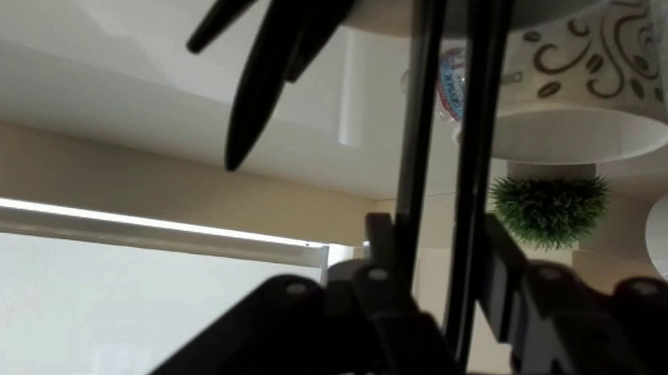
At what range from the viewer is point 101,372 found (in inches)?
37.31

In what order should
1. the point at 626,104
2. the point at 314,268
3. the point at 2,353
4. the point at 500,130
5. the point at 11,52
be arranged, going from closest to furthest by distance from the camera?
the point at 626,104 → the point at 500,130 → the point at 11,52 → the point at 2,353 → the point at 314,268

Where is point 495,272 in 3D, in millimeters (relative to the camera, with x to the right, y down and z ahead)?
(39, 21, 135)

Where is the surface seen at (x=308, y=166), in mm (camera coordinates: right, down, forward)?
(-43, -35, 943)

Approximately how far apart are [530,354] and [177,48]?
1.447 feet

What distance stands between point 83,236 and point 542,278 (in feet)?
3.020

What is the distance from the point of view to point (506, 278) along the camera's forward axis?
128mm

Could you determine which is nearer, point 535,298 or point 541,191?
point 535,298

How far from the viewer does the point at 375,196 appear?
1173 mm

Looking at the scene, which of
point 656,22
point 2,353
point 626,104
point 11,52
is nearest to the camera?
point 626,104

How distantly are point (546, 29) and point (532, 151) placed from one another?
72 millimetres

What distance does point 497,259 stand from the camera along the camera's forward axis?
0.136 m

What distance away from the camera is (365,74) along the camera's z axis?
502 millimetres

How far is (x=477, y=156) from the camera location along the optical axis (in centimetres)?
15.0

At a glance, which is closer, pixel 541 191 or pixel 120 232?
pixel 541 191

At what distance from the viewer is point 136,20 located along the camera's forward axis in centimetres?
43.6

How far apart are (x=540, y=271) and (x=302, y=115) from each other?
542 millimetres

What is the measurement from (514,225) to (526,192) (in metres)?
0.042

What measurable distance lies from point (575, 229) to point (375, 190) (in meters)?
0.546

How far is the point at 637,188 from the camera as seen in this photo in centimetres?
85.9

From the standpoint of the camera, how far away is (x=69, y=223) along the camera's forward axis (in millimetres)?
912

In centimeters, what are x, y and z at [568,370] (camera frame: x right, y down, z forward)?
(3.7, 2.9, 9.0)
